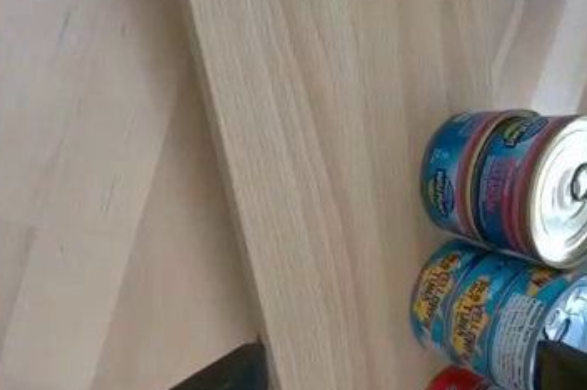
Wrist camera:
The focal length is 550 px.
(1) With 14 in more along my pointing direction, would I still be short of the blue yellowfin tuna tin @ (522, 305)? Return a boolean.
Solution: False
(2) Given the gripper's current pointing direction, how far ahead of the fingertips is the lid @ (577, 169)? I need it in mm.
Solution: 207 mm.
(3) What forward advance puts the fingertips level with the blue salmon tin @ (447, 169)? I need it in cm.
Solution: 22.8 cm.
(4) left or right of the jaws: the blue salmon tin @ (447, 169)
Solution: Right.
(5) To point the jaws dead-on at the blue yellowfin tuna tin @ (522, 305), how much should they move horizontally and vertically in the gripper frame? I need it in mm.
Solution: Right: 87 mm; down: 70 mm.
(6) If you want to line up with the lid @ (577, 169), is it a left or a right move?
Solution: Right.
